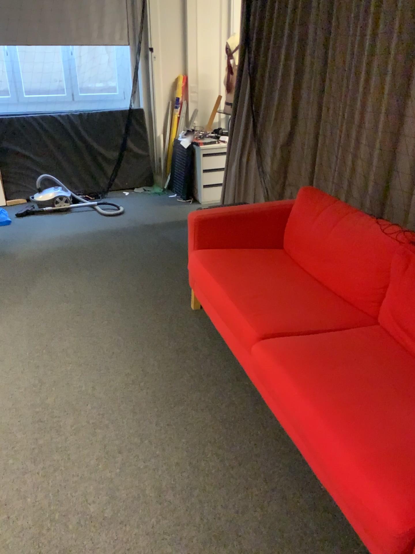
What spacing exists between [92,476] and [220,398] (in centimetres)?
67

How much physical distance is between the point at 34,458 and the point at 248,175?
8.84 ft

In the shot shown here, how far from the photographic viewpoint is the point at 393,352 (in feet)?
5.92

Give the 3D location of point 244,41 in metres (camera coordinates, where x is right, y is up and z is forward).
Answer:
(0.30, 1.86, 3.71)

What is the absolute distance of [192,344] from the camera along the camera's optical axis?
2.56 meters

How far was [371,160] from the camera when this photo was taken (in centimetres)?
268

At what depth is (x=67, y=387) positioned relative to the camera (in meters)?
2.22

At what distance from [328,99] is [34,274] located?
2.39m

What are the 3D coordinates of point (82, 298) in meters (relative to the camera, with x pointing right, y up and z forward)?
(-0.82, -0.18, 3.03)

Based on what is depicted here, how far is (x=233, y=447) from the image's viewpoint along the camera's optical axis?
73.7 inches

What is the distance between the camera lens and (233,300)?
6.98 feet

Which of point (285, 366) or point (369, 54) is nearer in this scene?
point (285, 366)

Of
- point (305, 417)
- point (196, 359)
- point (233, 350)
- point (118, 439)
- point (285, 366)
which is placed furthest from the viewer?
point (196, 359)

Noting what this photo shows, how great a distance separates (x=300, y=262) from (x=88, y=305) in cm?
137

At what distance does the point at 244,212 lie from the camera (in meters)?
2.68

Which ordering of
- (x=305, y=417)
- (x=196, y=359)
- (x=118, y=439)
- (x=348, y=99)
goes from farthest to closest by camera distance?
1. (x=348, y=99)
2. (x=196, y=359)
3. (x=118, y=439)
4. (x=305, y=417)

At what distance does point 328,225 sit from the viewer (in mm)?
2426

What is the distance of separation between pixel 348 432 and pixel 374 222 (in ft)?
3.92

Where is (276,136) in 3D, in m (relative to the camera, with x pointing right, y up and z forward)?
(0.53, 1.01, 3.44)

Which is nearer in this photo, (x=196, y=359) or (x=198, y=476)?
(x=198, y=476)

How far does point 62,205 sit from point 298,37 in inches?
112

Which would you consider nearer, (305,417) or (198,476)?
(305,417)

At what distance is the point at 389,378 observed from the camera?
163 centimetres
